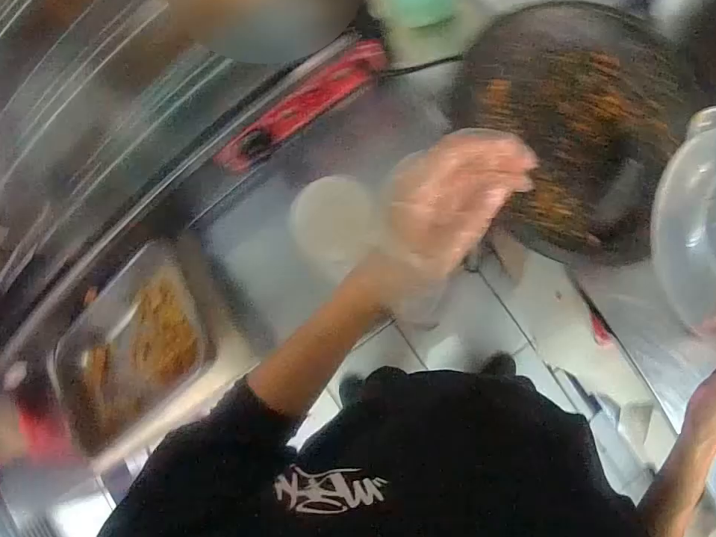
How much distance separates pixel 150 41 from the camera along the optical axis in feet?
1.694

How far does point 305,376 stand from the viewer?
346 mm

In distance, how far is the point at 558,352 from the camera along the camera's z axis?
1.185 metres

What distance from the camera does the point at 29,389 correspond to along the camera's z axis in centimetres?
64.5

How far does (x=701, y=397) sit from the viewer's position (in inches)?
10.56

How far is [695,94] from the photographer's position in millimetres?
428

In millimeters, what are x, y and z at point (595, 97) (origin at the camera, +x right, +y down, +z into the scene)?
(294, -211, 489)

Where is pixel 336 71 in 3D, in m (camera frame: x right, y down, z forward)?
(-0.028, -0.237, 0.521)

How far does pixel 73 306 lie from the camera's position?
56.2 cm

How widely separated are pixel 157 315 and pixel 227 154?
0.255 m

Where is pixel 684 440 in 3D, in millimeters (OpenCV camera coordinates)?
(251, 139, 274)

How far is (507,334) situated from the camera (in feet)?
4.167

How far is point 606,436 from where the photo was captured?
1120mm

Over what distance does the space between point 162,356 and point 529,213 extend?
20.04 inches
